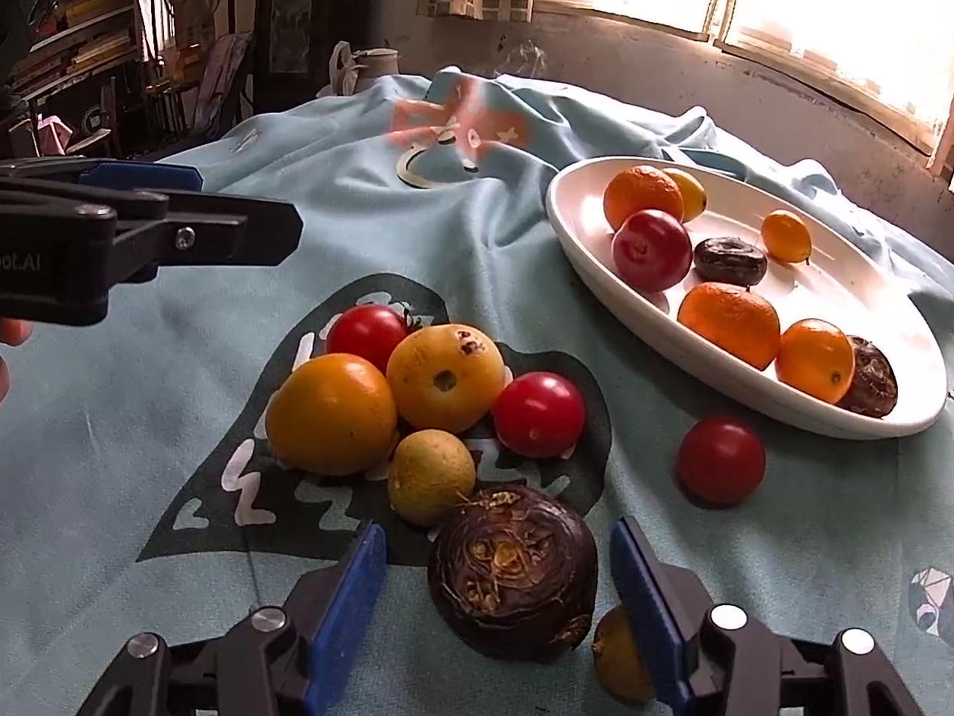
Question: If the image is cropped to the columns between its right edge and the yellow fruit located at (332, 418)'s center, is the dark wrinkly passion fruit located at (513, 569)'s center inside the crop?
1: no 2: yes
Answer: 2: yes

Question: Looking from the camera, where would a wedge on the dark wrinkly passion fruit located at (513, 569) stop it from drifting sideways into the yellow fruit located at (332, 418), right or left?
1: right 2: left
Answer: 2: left

Question: If the blue cloth located at (133, 501) were pushed sideways toward the image's middle, would it go right or left?
1: right 2: left
Answer: 1: right

